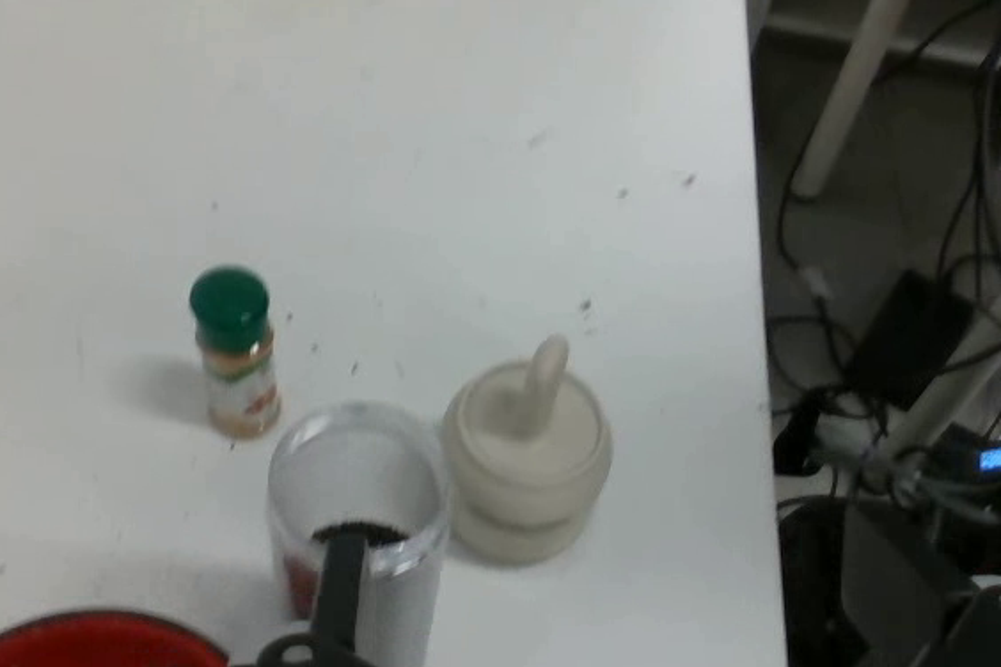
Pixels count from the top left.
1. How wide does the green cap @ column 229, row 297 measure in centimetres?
3.3 cm
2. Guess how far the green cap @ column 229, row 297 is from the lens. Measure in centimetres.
49.3 cm
